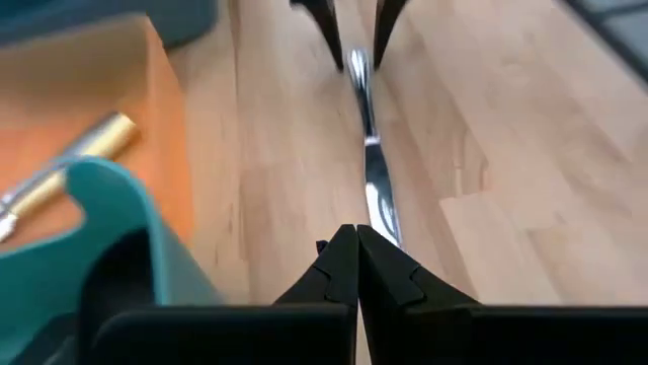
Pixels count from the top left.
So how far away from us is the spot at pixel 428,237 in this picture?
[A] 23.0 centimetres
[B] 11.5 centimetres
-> A
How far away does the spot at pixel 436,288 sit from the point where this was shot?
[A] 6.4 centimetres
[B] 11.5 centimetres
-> A
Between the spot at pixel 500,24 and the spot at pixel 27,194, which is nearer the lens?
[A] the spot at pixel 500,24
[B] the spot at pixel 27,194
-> B
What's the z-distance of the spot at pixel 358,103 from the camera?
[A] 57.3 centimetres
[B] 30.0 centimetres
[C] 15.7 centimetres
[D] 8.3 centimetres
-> B
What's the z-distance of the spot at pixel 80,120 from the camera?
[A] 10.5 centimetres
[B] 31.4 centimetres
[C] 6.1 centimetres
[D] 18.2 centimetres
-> B
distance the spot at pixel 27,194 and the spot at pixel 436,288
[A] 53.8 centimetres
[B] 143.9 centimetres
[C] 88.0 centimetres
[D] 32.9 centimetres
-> D
